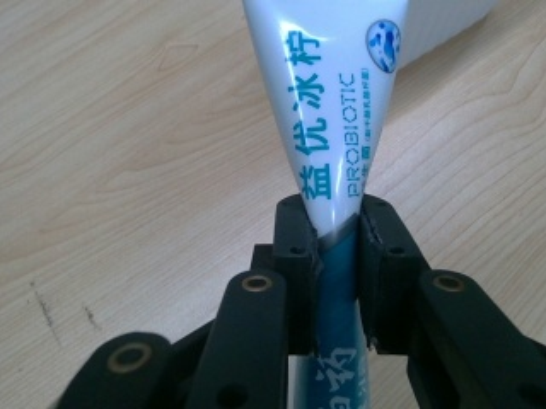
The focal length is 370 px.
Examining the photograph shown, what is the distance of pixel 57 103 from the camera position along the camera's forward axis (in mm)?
258

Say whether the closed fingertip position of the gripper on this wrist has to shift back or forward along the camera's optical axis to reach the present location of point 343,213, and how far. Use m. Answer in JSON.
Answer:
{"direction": "back", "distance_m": 0.024}

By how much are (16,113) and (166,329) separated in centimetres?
18.2

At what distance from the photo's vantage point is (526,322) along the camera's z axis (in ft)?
0.621

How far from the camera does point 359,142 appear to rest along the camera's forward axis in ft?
0.278

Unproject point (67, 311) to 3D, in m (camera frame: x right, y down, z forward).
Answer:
(-0.117, 0.061, 0.217)

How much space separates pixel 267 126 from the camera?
238 mm

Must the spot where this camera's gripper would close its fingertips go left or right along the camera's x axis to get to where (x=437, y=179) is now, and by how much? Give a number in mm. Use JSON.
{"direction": "right", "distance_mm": 83}

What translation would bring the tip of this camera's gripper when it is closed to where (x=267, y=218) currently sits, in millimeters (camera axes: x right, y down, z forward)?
(-19, 1, 108)

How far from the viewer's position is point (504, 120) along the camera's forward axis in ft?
0.731

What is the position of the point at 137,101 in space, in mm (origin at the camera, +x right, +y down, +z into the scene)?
(-90, -69, 253)

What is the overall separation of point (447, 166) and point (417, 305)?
0.171 meters

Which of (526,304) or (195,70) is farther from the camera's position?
(195,70)

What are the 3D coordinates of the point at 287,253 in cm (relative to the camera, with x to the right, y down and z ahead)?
(0.3, 1.0, 7.9)

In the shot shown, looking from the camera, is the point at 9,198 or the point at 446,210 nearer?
the point at 446,210

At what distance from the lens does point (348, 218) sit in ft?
0.294

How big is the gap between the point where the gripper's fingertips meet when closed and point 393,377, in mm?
121

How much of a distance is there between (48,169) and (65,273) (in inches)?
2.76

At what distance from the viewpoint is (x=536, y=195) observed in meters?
0.208

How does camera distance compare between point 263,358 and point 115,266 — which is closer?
point 263,358

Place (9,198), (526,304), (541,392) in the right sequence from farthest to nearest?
(9,198)
(526,304)
(541,392)

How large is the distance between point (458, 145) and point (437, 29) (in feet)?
0.235

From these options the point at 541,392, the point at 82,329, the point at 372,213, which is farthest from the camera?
the point at 82,329

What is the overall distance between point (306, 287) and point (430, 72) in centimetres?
21.3

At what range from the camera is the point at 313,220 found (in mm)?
91

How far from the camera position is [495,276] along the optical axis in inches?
7.77

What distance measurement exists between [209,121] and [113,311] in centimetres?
12.7
